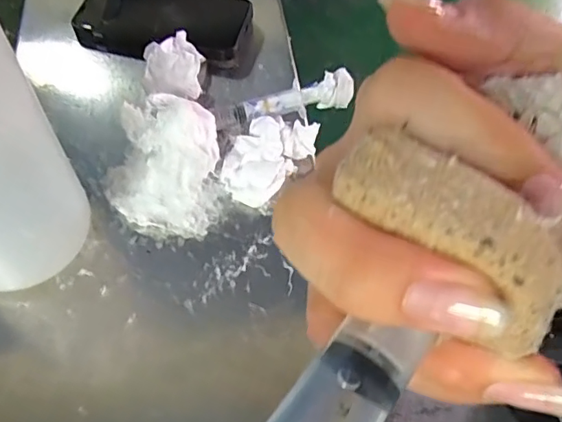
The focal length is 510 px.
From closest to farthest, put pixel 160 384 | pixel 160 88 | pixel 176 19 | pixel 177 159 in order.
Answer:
pixel 160 384 → pixel 177 159 → pixel 160 88 → pixel 176 19

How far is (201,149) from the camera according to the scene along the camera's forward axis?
34.1 centimetres

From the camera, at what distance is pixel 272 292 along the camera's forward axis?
329 mm

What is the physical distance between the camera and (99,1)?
467 mm

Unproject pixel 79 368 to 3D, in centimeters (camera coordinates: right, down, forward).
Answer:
(-11.7, 9.2, 29.9)

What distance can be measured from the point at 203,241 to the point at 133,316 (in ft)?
0.216

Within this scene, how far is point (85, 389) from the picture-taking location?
0.961 ft

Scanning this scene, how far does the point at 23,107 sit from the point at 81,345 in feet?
0.461

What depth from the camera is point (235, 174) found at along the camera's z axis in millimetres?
363

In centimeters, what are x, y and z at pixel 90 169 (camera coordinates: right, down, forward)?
(-13.9, -3.0, 37.6)

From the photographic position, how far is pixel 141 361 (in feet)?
0.995

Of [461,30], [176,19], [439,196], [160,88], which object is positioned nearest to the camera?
[439,196]

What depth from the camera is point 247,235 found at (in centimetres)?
35.0

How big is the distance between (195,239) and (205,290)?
38 mm

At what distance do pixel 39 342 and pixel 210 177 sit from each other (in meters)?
0.150

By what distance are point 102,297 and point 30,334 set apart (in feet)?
0.150

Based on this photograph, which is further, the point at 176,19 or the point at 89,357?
the point at 176,19

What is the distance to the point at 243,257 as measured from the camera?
0.341 metres

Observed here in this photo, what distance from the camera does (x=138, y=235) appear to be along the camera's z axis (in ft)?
1.133

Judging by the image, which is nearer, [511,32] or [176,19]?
[511,32]

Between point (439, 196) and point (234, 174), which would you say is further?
point (234, 174)

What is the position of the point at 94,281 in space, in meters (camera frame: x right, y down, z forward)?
(-0.118, 0.045, 0.327)

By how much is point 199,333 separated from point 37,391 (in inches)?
3.73
